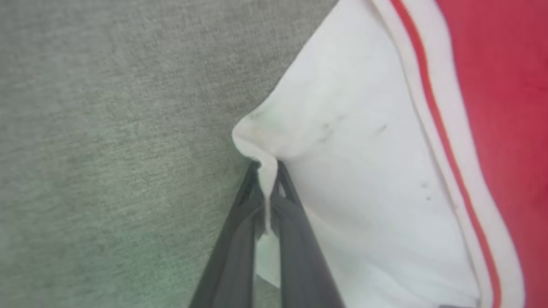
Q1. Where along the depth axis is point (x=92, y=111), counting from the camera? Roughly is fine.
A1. around 0.08 m

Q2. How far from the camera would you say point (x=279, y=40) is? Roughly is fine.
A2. around 0.09 m

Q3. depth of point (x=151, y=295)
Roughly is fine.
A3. around 0.09 m

